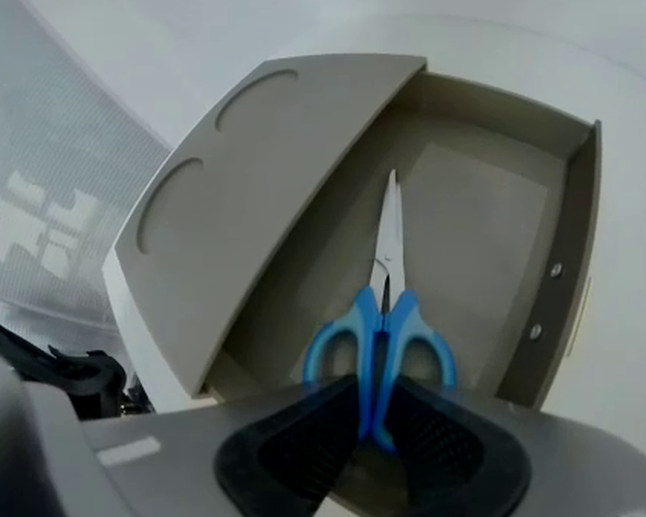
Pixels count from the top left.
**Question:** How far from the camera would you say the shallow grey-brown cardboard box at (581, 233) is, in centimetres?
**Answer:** 6.3cm.

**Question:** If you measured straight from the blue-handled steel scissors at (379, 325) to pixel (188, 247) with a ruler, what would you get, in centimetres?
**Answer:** 11.7cm.

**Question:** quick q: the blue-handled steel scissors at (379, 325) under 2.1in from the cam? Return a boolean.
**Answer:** False

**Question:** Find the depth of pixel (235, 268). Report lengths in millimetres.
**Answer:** 110mm.

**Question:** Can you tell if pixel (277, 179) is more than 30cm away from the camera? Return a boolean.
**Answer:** False

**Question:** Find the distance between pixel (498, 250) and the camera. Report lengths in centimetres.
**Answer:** 10.0cm.

